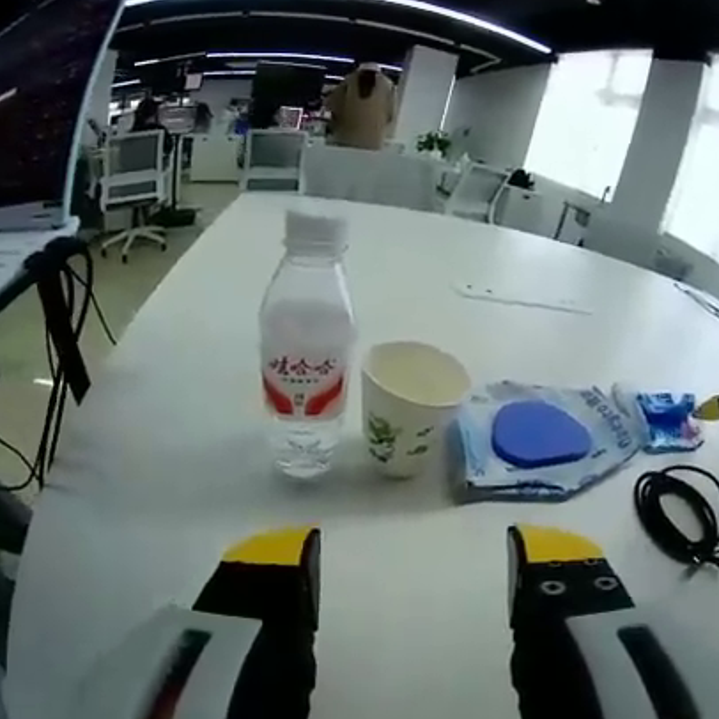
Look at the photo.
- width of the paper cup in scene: 61 mm
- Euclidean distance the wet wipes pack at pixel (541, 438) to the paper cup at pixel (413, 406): 159 mm
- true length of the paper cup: 96 mm
